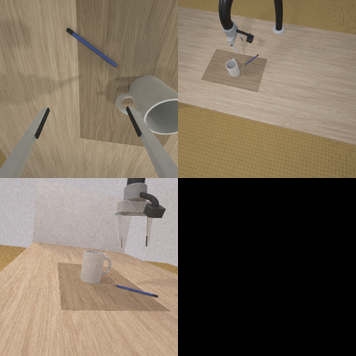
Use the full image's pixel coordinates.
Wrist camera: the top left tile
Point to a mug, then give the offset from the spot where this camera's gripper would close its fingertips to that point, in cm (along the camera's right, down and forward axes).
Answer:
(150, 97), offset (9.6, -0.9, 4.0)

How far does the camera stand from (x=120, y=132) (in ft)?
0.977

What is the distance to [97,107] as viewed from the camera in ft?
0.875

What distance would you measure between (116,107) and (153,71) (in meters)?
0.120

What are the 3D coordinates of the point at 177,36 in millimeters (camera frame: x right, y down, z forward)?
(158, -93, 174)

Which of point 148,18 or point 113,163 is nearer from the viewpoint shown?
point 148,18

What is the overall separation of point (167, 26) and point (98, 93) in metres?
0.183

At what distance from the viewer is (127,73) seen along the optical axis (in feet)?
0.701

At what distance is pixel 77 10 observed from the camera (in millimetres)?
176

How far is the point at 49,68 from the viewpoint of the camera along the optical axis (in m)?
0.233

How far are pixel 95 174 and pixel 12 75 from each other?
1.676ft

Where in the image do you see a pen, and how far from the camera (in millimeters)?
(92, 48), 193 millimeters

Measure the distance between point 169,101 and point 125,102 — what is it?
0.088 metres

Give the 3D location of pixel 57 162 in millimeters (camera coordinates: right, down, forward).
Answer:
(-140, 323, 428)

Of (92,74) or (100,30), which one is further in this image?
(92,74)

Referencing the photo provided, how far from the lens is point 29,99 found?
0.286 meters

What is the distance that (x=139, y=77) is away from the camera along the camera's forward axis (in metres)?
0.214

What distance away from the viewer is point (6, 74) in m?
0.258
